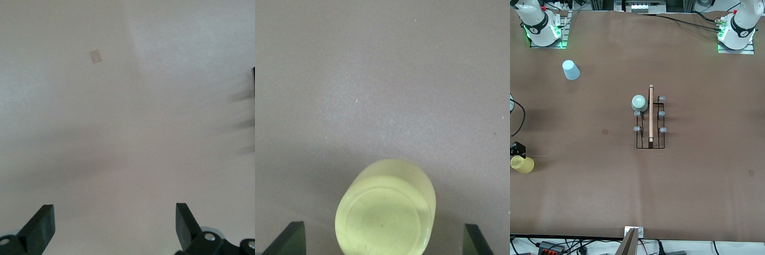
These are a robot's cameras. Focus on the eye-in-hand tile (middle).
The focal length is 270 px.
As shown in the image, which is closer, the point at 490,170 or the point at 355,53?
the point at 490,170

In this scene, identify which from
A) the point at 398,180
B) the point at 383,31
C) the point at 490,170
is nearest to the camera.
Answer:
the point at 398,180

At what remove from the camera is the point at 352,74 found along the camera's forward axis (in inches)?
9.72

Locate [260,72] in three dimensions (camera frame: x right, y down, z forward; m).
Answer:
(-0.111, -0.050, 0.256)

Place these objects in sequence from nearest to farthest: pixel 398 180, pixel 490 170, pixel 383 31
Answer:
pixel 398 180 < pixel 490 170 < pixel 383 31

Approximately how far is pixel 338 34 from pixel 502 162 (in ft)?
0.612

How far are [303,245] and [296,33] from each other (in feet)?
0.616

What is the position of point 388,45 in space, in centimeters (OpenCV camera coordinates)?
(0.6, -7.4, 24.6)

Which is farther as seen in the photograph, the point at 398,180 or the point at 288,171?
the point at 288,171

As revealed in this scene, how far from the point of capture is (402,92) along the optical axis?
0.240m

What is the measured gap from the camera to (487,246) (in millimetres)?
120

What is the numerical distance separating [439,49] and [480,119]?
0.073m

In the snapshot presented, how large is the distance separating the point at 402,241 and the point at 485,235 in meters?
0.110

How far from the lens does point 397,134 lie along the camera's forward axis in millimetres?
237

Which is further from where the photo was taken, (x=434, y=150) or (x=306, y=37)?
(x=306, y=37)

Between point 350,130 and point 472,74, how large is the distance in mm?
119

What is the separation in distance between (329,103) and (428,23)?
0.116 meters

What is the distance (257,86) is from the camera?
0.835ft

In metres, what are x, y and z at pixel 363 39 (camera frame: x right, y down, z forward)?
(-0.017, -0.080, 0.250)

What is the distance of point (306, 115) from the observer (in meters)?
0.247

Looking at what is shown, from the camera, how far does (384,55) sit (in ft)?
0.807

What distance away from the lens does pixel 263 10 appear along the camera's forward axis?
0.262m

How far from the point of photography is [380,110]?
241 mm
